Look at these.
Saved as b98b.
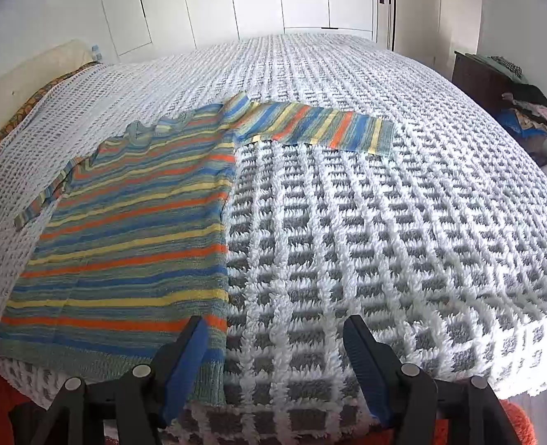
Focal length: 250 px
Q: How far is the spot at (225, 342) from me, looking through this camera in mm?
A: 211
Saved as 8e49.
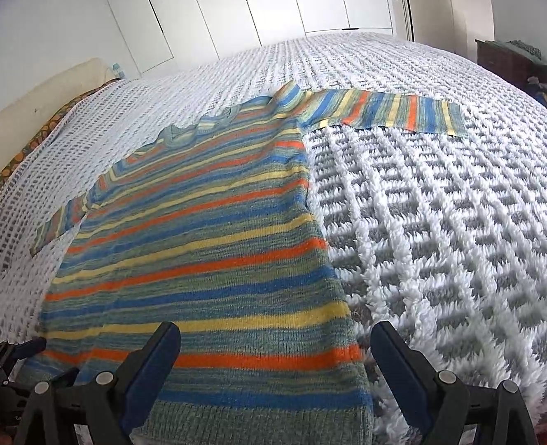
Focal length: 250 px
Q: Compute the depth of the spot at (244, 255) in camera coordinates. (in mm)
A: 240
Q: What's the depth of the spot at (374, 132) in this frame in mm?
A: 352
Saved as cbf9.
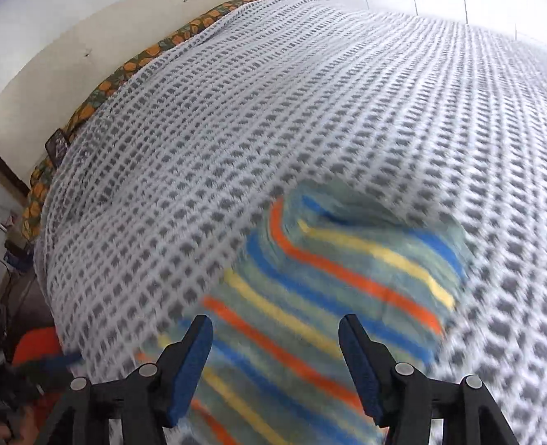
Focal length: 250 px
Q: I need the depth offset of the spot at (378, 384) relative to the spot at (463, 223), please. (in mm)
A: -137
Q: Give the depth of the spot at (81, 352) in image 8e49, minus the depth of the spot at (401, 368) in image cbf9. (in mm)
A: 127
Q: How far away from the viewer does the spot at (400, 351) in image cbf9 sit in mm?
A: 134
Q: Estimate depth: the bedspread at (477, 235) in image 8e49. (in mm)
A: 182
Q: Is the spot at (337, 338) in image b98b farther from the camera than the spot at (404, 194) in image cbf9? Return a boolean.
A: false
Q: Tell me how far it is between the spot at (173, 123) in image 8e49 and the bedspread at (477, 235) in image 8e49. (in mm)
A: 745
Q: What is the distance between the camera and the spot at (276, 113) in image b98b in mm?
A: 515
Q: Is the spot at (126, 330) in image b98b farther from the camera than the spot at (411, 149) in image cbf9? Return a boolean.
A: false
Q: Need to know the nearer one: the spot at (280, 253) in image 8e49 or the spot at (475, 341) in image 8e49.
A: spot at (475, 341) in image 8e49
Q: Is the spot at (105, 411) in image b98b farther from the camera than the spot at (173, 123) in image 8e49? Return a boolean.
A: false
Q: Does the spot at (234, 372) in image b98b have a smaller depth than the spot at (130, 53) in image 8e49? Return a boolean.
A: true
